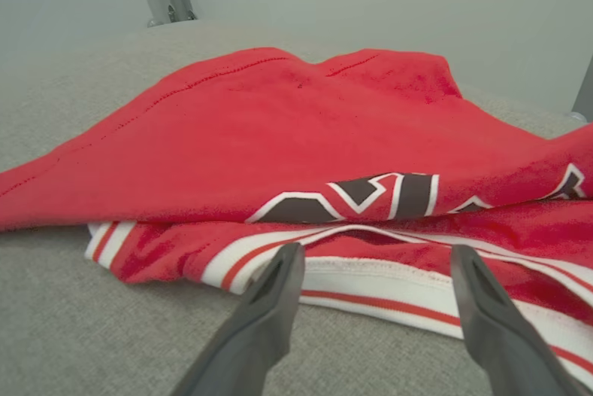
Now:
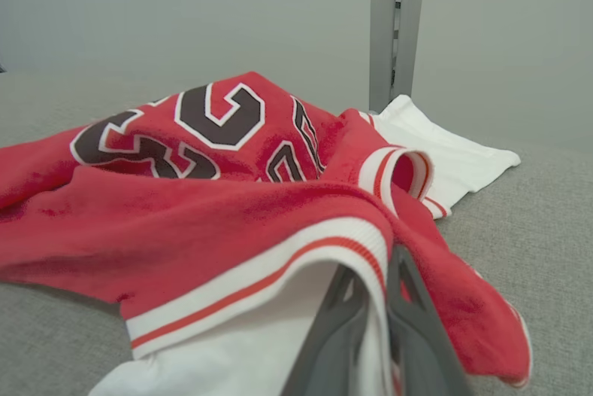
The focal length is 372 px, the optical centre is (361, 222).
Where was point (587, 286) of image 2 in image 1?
out of view
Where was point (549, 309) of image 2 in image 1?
out of view
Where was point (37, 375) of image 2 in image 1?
out of view
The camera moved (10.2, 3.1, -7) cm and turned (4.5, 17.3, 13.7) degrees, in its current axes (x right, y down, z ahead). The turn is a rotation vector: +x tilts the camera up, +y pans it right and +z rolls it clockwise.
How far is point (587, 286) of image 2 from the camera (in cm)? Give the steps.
In image 1: out of view, so can't triangulate
Depth ≈ 19.9 cm
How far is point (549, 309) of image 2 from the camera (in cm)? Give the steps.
In image 1: out of view, so can't triangulate
Depth ≈ 18.6 cm
